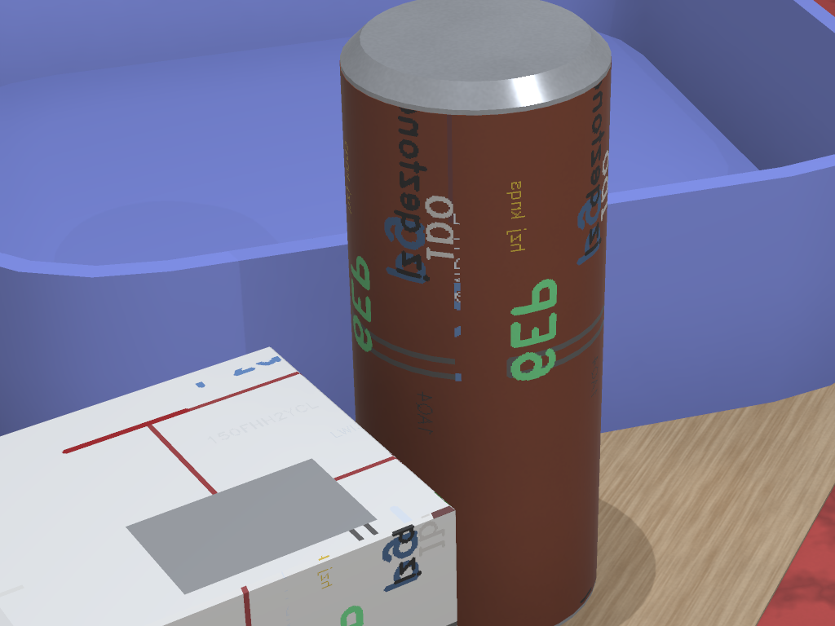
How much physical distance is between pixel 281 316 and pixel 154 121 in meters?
0.224

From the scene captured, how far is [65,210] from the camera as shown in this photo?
61.5 centimetres

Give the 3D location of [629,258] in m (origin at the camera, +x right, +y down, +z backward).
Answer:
(0.052, -0.013, -0.483)

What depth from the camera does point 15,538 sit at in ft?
1.144

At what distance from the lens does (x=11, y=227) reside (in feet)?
1.986

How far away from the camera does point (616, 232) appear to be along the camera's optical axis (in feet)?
1.569

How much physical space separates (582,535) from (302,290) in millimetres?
88

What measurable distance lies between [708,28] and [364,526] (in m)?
0.344

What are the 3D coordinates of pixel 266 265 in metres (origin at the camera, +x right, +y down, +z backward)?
(-0.035, -0.011, -0.456)

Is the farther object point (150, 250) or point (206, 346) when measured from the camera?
point (150, 250)

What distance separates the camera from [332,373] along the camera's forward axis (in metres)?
0.475

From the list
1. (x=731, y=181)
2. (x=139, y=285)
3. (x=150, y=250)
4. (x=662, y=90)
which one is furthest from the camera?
(x=662, y=90)

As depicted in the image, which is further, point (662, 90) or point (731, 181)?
point (662, 90)

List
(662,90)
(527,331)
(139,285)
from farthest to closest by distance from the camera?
(662,90), (139,285), (527,331)

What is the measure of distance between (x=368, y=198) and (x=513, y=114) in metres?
0.037

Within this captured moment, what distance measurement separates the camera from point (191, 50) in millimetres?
717

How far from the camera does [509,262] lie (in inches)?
15.05

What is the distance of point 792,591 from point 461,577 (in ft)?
0.268

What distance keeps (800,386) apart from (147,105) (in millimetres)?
268

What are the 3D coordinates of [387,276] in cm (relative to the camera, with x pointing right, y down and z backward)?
(-0.6, -0.7, -39.1)

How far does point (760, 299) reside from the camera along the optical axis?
500 millimetres

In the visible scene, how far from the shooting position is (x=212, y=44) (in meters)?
0.718
